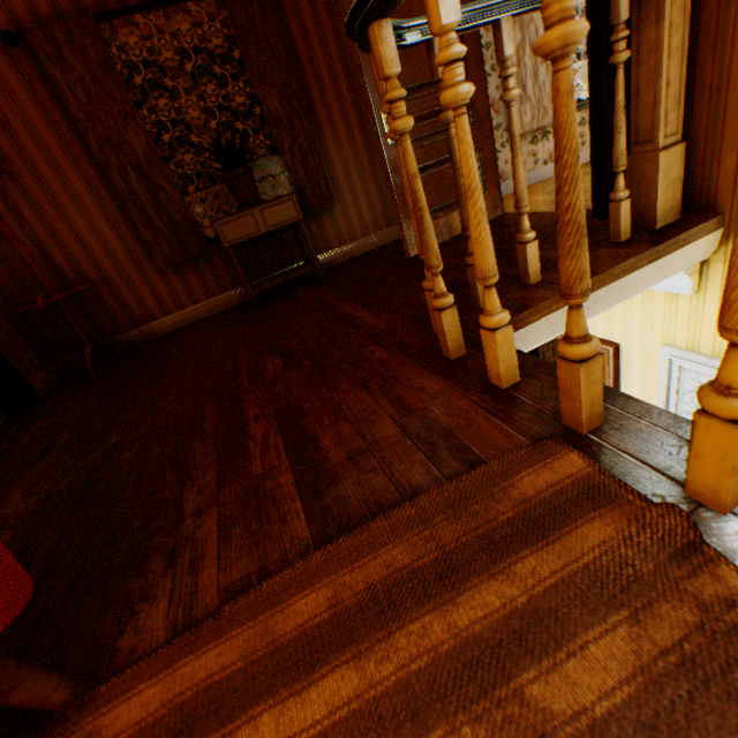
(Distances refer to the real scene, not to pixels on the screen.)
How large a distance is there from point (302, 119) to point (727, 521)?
432 cm

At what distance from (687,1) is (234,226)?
3.22m

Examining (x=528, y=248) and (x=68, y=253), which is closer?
(x=528, y=248)

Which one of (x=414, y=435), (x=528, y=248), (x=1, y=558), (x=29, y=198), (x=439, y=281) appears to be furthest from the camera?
(x=29, y=198)

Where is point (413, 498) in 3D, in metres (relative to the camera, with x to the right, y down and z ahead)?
(0.12, 0.36, 1.02)

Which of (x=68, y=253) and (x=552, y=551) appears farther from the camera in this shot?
(x=68, y=253)

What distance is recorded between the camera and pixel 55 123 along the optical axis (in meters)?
3.16

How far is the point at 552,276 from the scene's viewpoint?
2105 mm

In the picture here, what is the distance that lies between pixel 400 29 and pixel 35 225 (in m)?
3.67

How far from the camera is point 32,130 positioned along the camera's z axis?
3.12 m

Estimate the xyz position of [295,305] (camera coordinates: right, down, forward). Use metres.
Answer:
(-0.67, -0.58, 3.35)

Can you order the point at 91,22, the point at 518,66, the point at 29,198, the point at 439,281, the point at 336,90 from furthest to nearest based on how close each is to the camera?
the point at 518,66, the point at 336,90, the point at 29,198, the point at 91,22, the point at 439,281

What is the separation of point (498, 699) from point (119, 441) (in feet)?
6.91

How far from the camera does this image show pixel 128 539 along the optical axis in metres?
1.28

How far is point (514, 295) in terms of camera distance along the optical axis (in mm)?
2035

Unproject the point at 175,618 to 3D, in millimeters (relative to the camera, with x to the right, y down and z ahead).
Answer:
(-499, 646, 954)

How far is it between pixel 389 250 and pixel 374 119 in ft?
4.38

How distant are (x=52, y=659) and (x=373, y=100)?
3.66 metres

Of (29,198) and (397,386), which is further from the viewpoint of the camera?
(29,198)

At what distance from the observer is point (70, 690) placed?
2.67ft

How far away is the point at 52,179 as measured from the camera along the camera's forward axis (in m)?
3.27

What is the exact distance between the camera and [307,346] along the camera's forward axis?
2.35 metres

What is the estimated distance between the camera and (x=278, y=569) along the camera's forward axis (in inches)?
38.9
